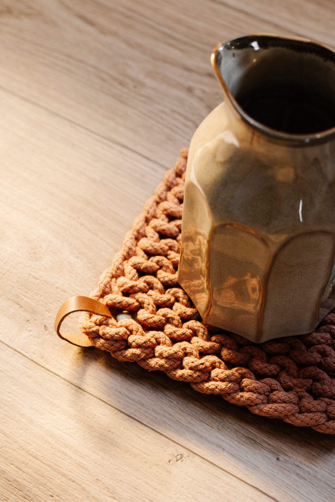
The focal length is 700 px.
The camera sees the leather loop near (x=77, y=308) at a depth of 49.3 centimeters.
